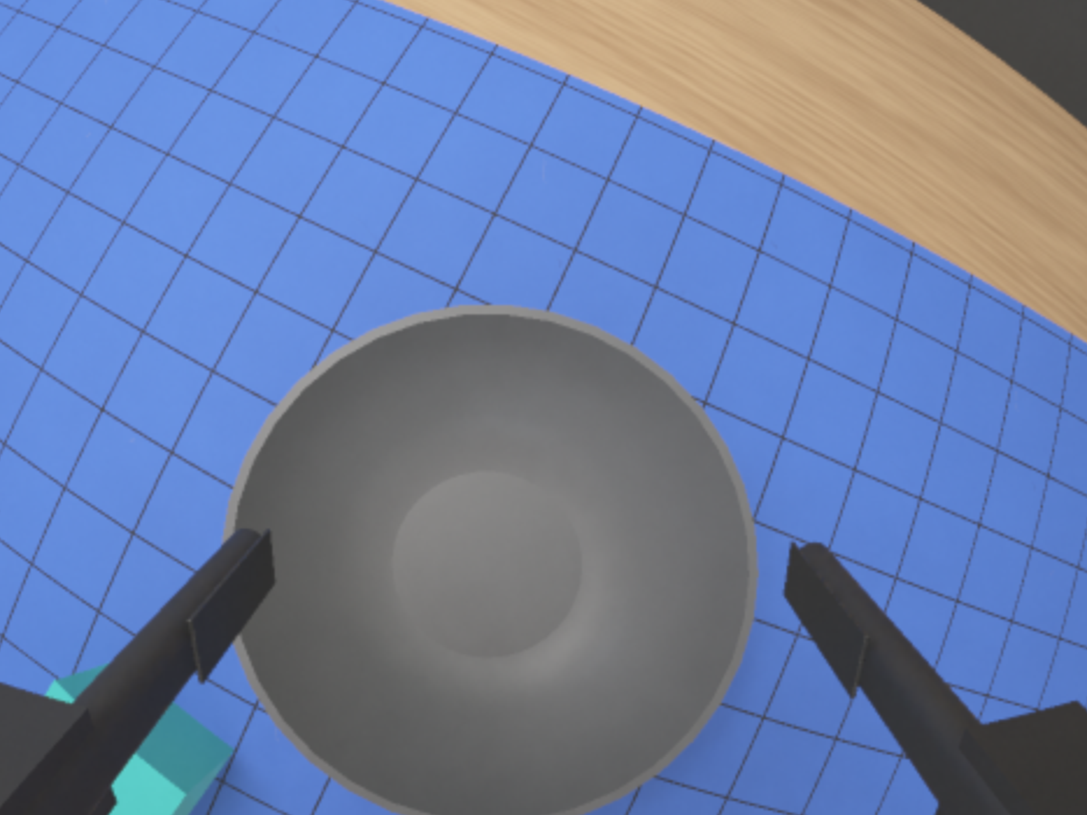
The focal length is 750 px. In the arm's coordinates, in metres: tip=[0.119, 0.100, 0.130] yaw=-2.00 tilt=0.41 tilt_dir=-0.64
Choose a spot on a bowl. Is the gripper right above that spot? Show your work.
Bowl: pixel (494, 567)
Where the gripper would land: (497, 553)
Error right in the picture ~ 0.000 m
Error up in the picture ~ -0.004 m
Picture right, in the arm's axes = (cos(yaw), sin(yaw)) = (cos(-2.00), sin(-2.00)) = (-0.416, -0.909)
Picture up, in the arm's axes = (-sin(yaw), cos(yaw)) = (0.909, -0.416)
Move = error right * picture right + error up * picture up = 0.000 * (-0.416, -0.909) + (-0.004) * (0.909, -0.416) = (-0.004, 0.002) m
Goal = tip + move = (0.119, 0.100) + (-0.004, 0.002) = (0.115, 0.102) m
Length of the move = sqrt((-0.004)**2 + 0.002**2) = 0.004 m
Lined up (within 0.02 m)? 0.004 < 0.02, so yes
